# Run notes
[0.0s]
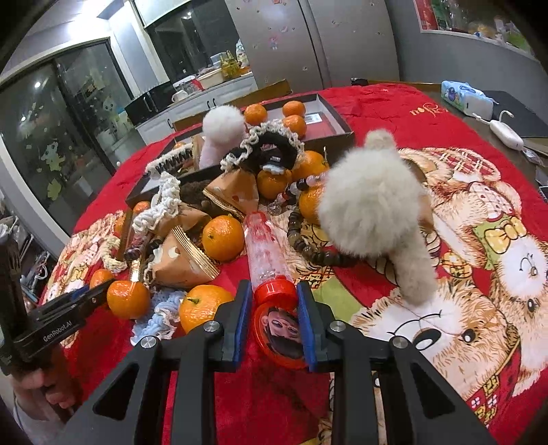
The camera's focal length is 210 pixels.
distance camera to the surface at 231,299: 126 mm
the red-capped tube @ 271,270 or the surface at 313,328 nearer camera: the surface at 313,328
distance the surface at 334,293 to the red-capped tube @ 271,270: 46 mm
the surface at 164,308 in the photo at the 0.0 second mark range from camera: 128 mm
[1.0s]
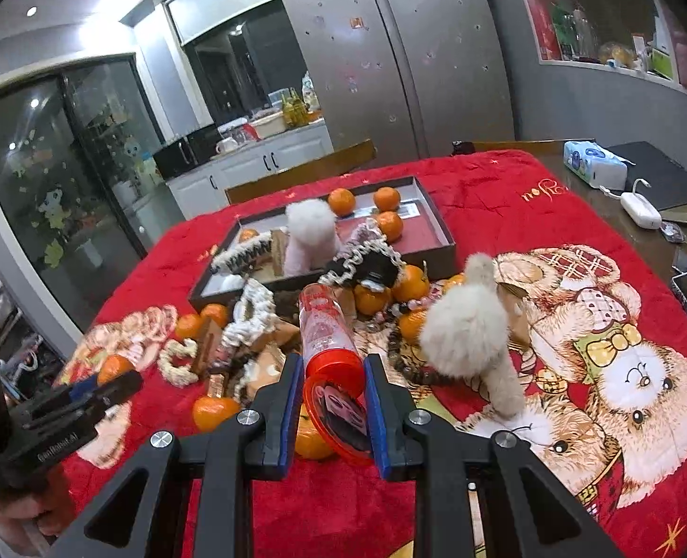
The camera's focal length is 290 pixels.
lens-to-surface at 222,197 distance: 1926 mm
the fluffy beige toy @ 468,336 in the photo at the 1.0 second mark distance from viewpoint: 155 mm
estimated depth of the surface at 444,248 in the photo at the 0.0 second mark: 120 mm
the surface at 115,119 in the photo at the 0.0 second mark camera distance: 1484 mm
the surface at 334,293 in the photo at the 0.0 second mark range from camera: 130 mm
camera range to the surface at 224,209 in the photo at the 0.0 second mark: 192 mm
